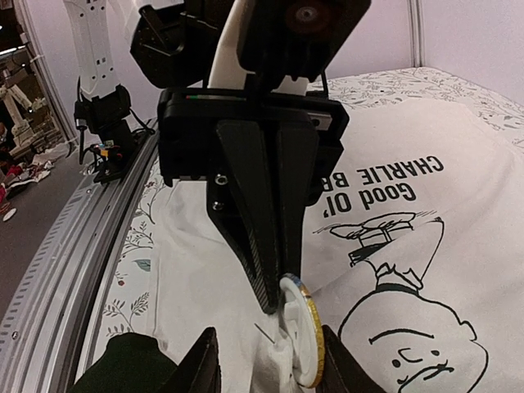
In the left-right direction, the T-shirt at <413, 250> is displaced from the claw by 121 mm right.
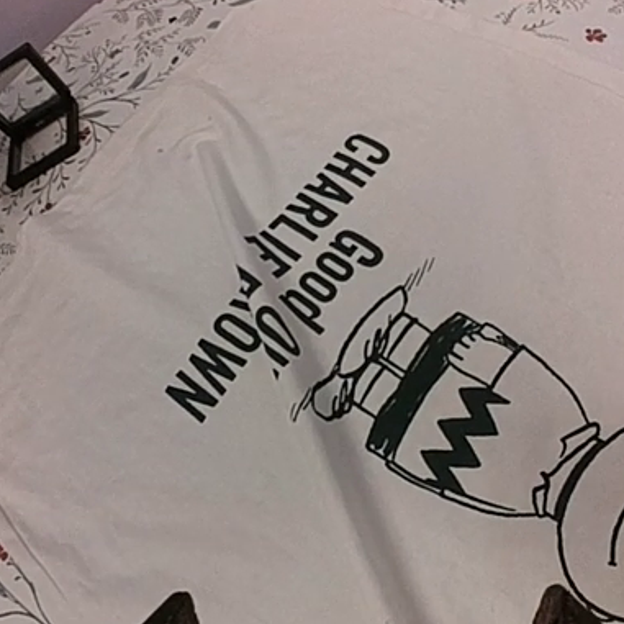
In the left-right direction, the T-shirt at <416, 326> is displaced from the claw by 27 mm right.
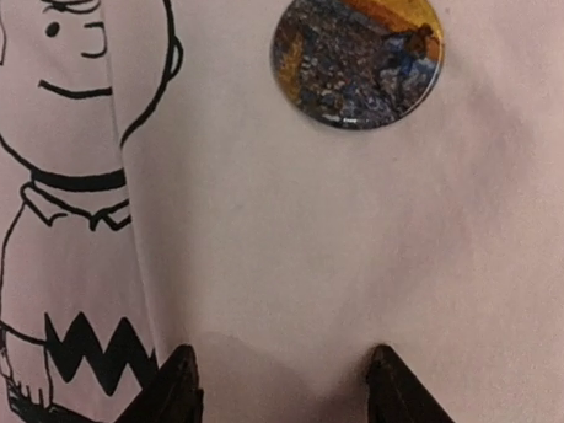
In the left-right direction, the collar at <49, 207> is displaced from the claw by 75 mm left.
